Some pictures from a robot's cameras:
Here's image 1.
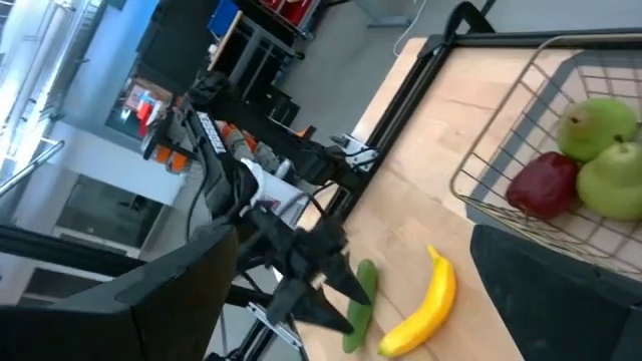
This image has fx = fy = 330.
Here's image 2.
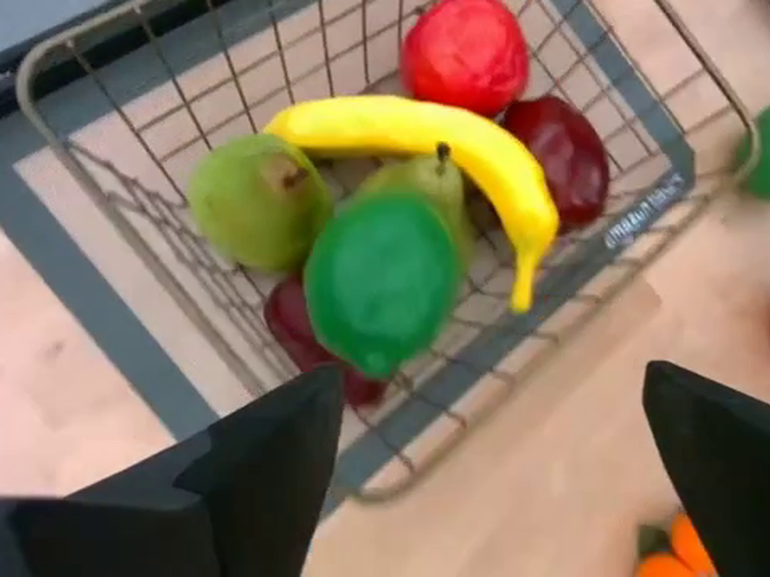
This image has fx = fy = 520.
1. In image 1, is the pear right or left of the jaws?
right
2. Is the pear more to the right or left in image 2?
left
